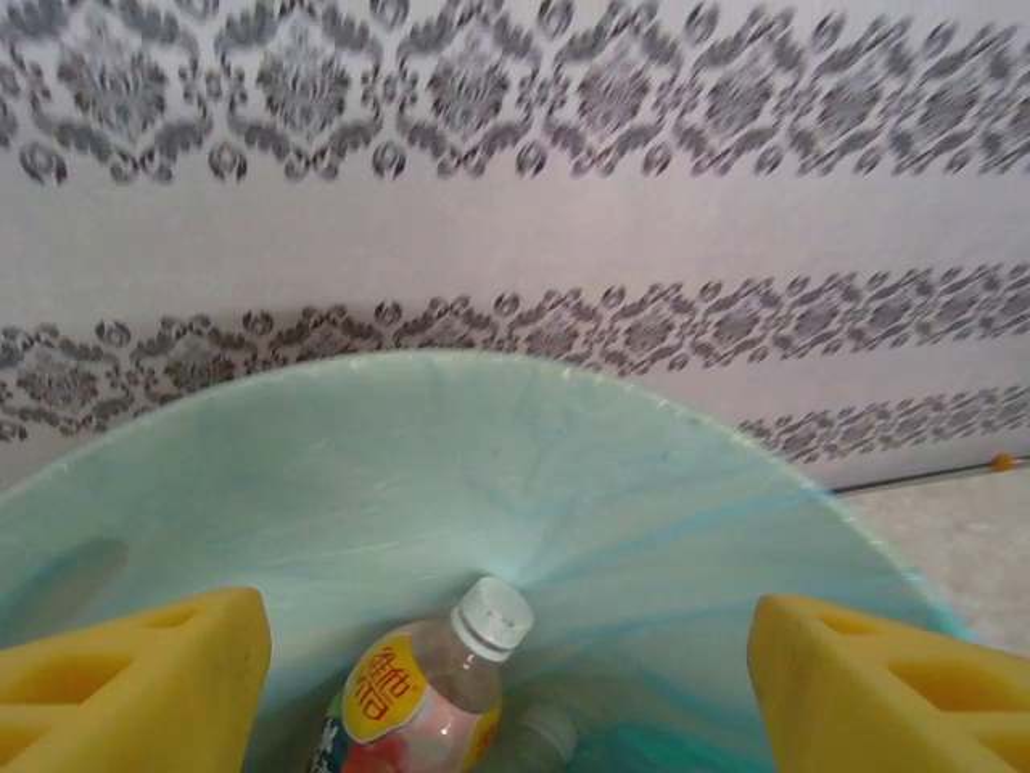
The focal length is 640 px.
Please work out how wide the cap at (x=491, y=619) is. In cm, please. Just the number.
2.9
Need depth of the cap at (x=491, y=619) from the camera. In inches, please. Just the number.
10.0
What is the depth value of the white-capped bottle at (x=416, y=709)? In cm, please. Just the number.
24.9
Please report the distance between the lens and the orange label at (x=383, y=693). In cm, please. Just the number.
25.2
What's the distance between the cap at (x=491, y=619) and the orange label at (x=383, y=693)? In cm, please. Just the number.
5.2
